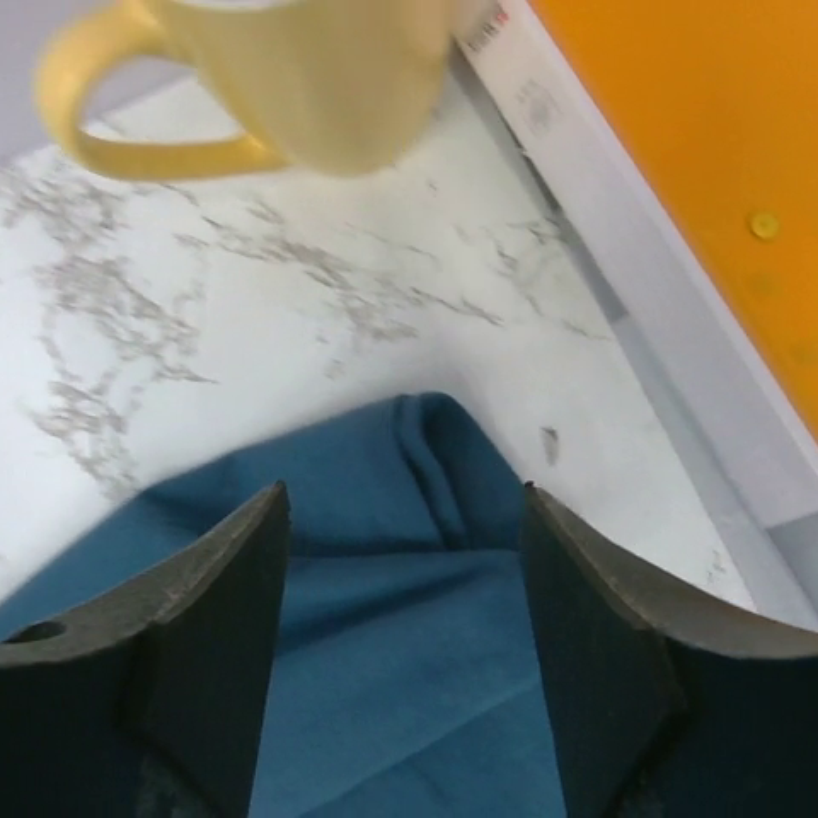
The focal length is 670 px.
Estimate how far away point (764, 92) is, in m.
0.189
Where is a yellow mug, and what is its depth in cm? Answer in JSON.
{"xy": [331, 84], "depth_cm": 16.4}
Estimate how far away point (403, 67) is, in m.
0.174
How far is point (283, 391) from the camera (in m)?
0.228
